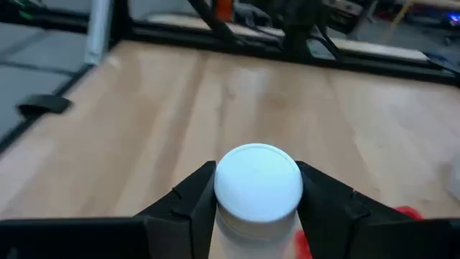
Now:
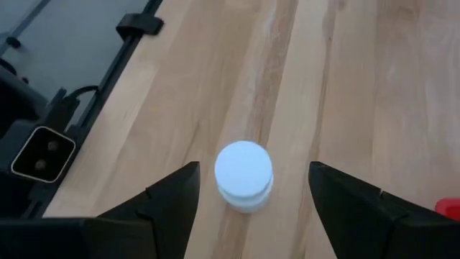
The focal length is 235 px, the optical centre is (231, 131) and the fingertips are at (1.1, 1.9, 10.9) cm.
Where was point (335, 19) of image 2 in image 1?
[227, 107]
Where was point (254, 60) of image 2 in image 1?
[157, 137]
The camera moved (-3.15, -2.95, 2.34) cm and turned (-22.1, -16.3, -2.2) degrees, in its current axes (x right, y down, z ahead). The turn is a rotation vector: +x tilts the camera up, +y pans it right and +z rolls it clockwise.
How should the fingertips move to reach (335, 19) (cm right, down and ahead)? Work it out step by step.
In image 1: (227, 107)
Lens distortion: small
With the camera's turn undone = (227, 107) rotated by (22.1, 16.3, 2.2) degrees = (303, 4)
Parallax in x = 303 - 335 = -32 px
Pixels from centre = 303 - 231 = 72 px
Depth = (focal length * move right - pixels from centre * move ahead) / parallax = (235 * (-3.15) - 72 * 2.34) / (-32) = (-740.25 - 168.48) / (-32) = -908.73 / (-32) = 28.4 cm
Right of the camera: about 12.7 cm
Down from the camera: about -13.7 cm
From the fingertips = (right, down, depth) - fingertips = (12.7, -13.7, 28.4) - (1.1, 1.9, 10.9) = (11.6, -15.6, 17.5) cm
Is that point where the fingertips would close? no
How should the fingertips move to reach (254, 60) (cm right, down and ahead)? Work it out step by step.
In image 1: (157, 137)
Lens distortion: small
With the camera's turn undone = (157, 137) rotated by (22.1, 16.3, 2.2) degrees = (226, 42)
Parallax in x = 226 - 254 = -28 px
Pixels from centre = 226 - 231 = -5 px
Depth = (focal length * move right - pixels from centre * move ahead) / parallax = (235 * (-3.15) - (-5) * 2.34) / (-28) = (-740.25 - (-11.7)) / (-28) = -728.55 / (-28) = 26.0 cm
Right of the camera = (x - centre x) * depth / focal length = (254 - 231) * 26.0 / 235 = 2.5 cm
Down from the camera = (y - centre y) * depth / focal length = (60 - 131) * 26.0 / 235 = -7.9 cm
From the fingertips = (right, down, depth) - fingertips = (2.5, -7.9, 26.0) - (1.1, 1.9, 10.9) = (1.4, -9.8, 15.1) cm
Is that point where the fingertips would close? no
